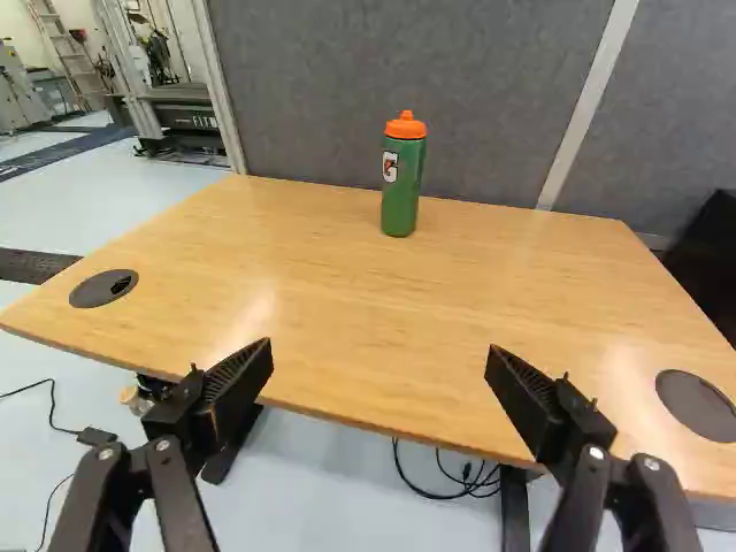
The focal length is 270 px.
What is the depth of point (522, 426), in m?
0.137
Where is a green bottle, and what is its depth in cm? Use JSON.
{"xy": [405, 137], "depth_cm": 44.3}
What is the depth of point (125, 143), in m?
3.285
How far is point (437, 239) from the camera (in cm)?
56.5
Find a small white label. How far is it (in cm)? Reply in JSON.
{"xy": [389, 158], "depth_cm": 47.0}
